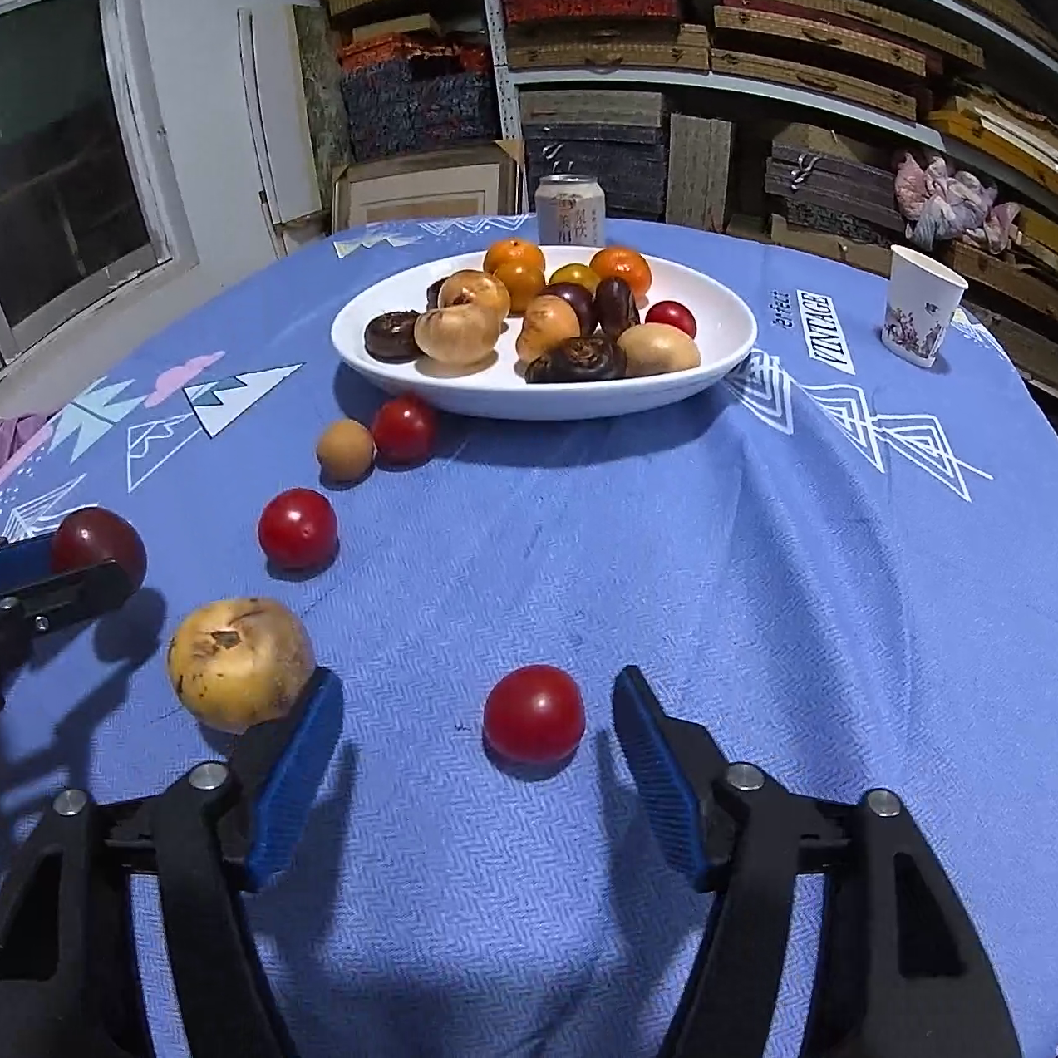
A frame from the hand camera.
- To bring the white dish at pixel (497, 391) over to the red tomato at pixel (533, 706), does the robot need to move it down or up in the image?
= down
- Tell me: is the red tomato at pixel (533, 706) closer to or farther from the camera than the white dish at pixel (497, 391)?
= closer
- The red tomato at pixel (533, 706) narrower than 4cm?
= Yes.
